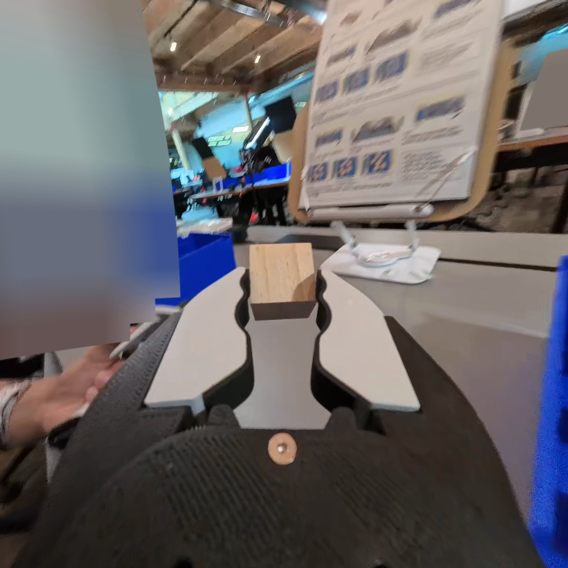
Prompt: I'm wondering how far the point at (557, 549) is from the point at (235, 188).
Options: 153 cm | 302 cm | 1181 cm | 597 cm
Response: 302 cm

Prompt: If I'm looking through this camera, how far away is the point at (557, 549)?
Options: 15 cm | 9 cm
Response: 15 cm

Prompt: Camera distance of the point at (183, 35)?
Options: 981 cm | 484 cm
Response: 484 cm

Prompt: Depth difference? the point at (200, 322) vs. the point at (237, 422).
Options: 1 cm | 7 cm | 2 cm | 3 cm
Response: 3 cm

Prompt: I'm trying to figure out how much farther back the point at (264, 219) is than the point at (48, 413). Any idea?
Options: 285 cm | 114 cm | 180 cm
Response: 285 cm

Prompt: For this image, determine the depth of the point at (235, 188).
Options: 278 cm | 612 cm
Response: 278 cm

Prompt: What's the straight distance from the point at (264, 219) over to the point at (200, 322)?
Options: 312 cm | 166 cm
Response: 312 cm

